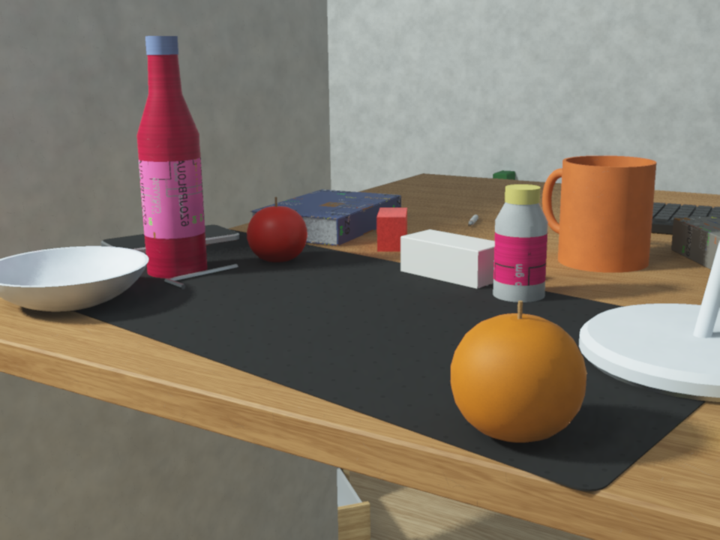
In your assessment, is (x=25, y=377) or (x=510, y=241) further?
(x=510, y=241)

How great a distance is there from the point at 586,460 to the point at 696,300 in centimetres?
34.5

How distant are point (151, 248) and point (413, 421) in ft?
1.375

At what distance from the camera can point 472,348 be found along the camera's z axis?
46.5cm

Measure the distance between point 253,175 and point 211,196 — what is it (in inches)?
4.34

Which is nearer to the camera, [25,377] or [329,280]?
[25,377]

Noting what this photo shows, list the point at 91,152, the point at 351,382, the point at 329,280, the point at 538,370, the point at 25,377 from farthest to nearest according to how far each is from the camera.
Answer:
the point at 91,152, the point at 329,280, the point at 25,377, the point at 351,382, the point at 538,370

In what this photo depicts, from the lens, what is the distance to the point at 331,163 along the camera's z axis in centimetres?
339.7

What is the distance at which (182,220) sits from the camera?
2.709 feet

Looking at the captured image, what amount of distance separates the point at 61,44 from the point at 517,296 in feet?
2.233

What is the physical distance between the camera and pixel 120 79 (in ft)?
3.793

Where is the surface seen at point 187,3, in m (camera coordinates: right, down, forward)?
(-0.255, -0.393, 1.248)

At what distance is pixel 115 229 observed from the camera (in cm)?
118.2

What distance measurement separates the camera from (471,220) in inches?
42.21

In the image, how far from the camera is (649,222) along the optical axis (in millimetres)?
848

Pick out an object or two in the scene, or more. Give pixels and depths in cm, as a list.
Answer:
- hex key [197, 274]: 83.7 cm
- box [448, 258]: 80.3 cm

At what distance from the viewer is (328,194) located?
1116 mm

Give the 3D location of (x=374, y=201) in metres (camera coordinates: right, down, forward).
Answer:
(0.018, -0.086, 1.063)
